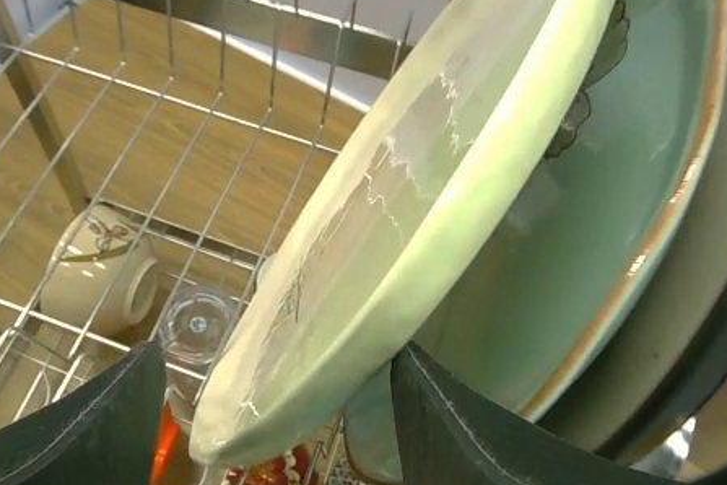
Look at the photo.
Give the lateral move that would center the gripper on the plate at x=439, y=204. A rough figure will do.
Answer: right by 0.03 meters
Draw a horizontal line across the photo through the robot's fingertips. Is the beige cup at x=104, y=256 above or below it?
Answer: above
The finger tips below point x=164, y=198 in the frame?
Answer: yes
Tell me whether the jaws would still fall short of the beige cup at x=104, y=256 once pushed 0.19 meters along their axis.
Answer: yes
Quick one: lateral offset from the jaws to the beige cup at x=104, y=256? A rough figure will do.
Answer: left by 0.15 meters
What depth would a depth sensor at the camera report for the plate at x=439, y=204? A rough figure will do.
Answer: 0.12 meters
